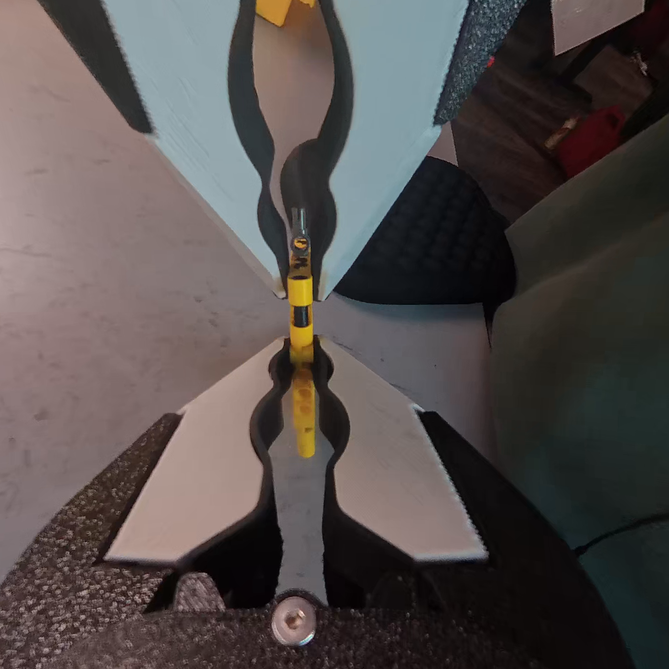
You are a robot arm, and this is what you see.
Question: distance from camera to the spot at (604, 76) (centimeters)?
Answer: 332.3cm

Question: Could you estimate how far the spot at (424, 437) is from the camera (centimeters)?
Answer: 8.8cm

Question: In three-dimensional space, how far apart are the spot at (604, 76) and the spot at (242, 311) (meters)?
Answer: 4.183m

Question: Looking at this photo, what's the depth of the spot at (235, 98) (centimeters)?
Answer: 8.3cm

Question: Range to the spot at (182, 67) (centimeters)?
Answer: 7.5cm

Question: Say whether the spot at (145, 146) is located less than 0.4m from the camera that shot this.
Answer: yes

